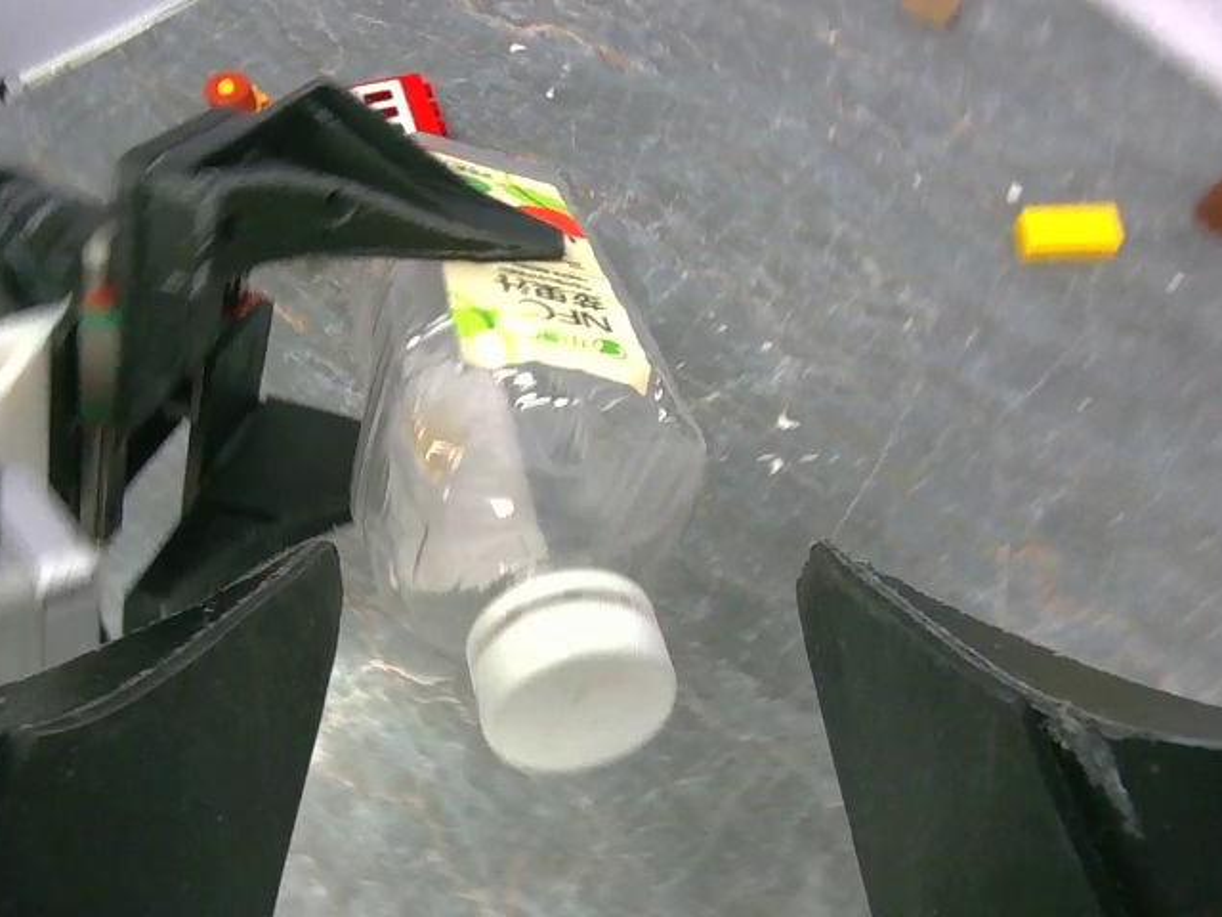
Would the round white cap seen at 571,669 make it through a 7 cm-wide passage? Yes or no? yes
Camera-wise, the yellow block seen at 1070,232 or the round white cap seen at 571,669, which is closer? the round white cap
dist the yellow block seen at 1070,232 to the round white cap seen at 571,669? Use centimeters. 43.2 cm
